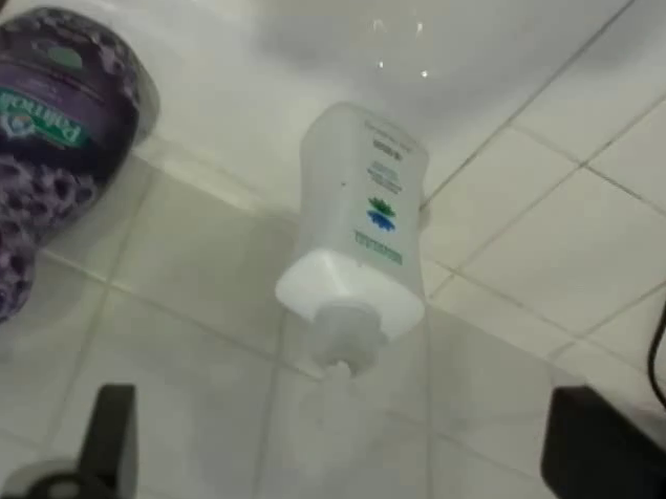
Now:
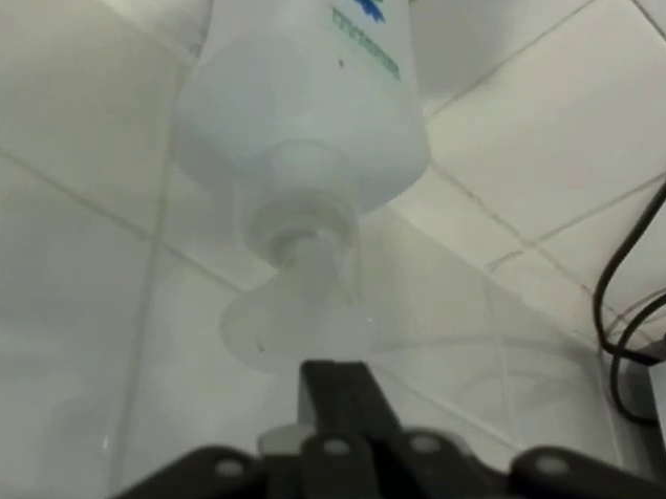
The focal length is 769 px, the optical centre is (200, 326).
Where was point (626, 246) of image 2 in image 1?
[657, 334]
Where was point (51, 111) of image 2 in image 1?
[209, 286]
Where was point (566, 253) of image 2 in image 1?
[611, 342]
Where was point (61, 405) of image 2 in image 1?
[221, 462]
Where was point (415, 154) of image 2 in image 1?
[418, 307]
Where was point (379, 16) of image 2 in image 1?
[390, 226]
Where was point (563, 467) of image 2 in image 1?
on the gripper
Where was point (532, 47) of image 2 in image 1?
[534, 207]
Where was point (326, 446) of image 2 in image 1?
on the gripper
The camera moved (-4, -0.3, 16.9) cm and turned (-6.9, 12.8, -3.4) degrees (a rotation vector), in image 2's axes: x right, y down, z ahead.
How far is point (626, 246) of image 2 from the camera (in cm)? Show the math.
Match in image 1: (657, 334)
Lens distortion: small
With the camera's turn undone = (657, 334) rotated by (6.9, -12.8, 3.4) degrees = (451, 264)
Parallax in x = 451 - 626 = -175 px
Pixels from centre = 451 - 200 = 251 px
Depth = (focal length × move right - pixels from centre × move ahead) / parallax = (769 × (-4) - 251 × 16.9) / (-175) = (-3076 - 4241.9) / (-175) = -7317.9 / (-175) = 41.8 cm
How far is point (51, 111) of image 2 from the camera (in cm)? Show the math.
Match in image 1: (209, 286)
Lens distortion: small
With the camera's turn undone = (209, 286) rotated by (6.9, -12.8, 3.4) degrees = (39, 185)
Parallax in y = 185 - 111 = 74 px
Pixels from centre = 185 - 326 = -141 px
Depth = (focal length × move down - pixels from centre × move ahead) / parallax = (769 × (-0.3) - (-141) × 16.9) / 74 = (-230.7 - (-2382.9)) / 74 = 2152.2 / 74 = 29.1 cm
